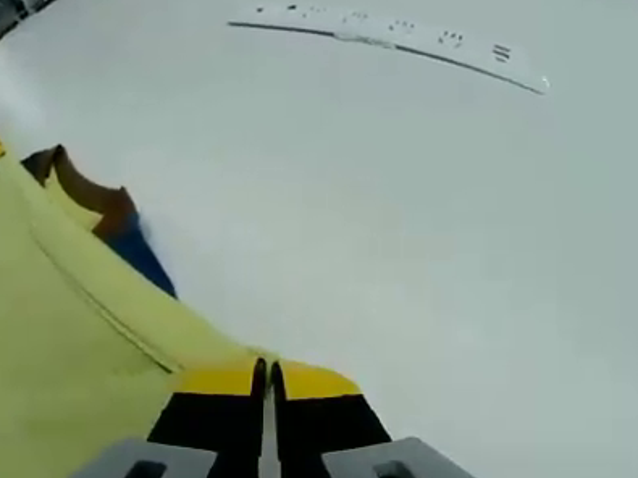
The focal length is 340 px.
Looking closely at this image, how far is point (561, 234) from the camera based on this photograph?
5.42 inches

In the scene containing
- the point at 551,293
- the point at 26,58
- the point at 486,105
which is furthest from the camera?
the point at 26,58

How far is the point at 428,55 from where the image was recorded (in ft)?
0.71

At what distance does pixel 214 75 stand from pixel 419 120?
16.2cm

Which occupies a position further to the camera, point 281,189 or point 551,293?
point 281,189

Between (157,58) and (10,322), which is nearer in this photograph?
(10,322)

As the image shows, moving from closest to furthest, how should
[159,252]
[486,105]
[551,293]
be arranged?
[551,293], [159,252], [486,105]

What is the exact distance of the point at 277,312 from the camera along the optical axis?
0.463 ft

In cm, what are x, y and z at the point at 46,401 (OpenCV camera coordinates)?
(-13.4, 8.9, 11.9)

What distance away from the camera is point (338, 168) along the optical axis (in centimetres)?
17.4

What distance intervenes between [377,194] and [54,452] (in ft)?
0.69

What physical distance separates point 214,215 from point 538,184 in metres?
0.17

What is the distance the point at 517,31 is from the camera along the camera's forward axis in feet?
0.74

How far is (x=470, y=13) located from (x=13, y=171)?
0.44 m

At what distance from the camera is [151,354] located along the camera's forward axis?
0.416 ft

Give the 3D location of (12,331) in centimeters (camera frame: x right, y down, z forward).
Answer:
(-18.2, 6.3, 14.0)

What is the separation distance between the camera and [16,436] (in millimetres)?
108

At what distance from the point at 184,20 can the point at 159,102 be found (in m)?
0.17

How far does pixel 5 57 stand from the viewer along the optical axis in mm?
559

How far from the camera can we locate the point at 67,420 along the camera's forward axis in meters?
0.12

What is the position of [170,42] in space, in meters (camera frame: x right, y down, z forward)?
(-0.151, -0.205, 0.290)

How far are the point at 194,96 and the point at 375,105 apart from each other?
0.13 m

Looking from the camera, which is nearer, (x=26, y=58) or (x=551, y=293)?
(x=551, y=293)
